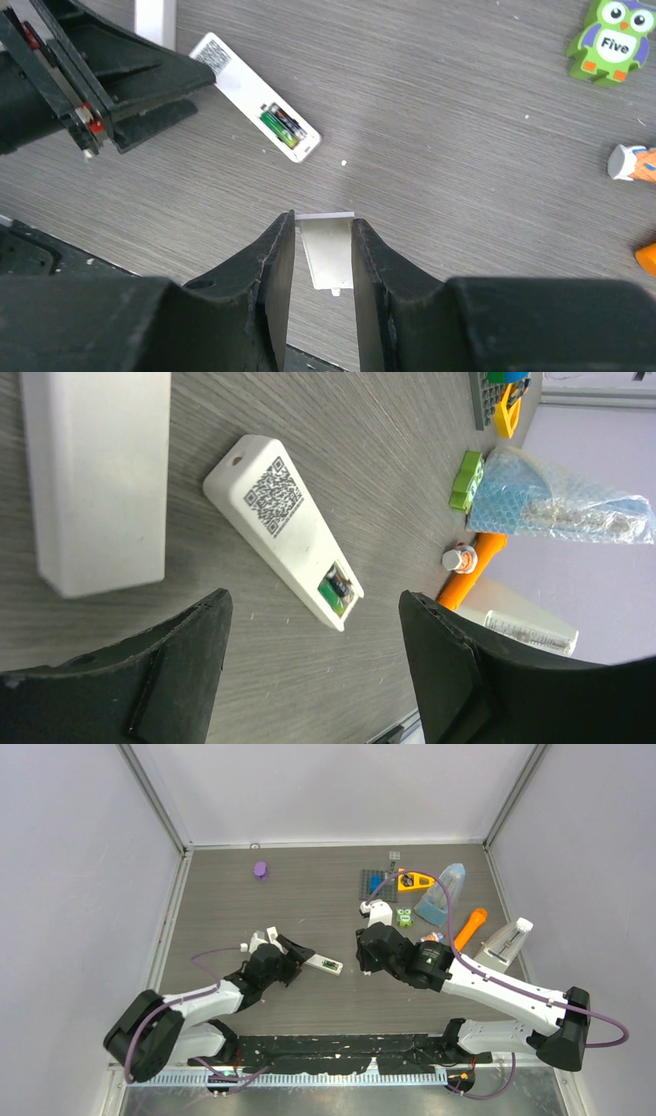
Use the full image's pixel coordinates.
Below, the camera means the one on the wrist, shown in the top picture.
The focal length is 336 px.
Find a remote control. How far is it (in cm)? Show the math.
Position in the image: (255, 97)
Opposite edges: (198, 44), (311, 152)
Span in the image = √((311 − 198)² + (152 − 44)²) = 156 px
Real span ≈ 15.1 cm
Depth = focal length × real span / span in the image = 336 × 15.1 / 156 = 32.5 cm
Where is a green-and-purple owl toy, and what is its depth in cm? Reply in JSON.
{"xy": [612, 42], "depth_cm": 27.8}
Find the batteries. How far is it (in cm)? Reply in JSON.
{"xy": [281, 125], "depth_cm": 31.2}
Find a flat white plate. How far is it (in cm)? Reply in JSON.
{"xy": [329, 251], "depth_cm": 16.2}
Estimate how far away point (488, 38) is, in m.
0.308
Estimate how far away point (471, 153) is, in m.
0.312
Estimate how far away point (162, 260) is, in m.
0.350
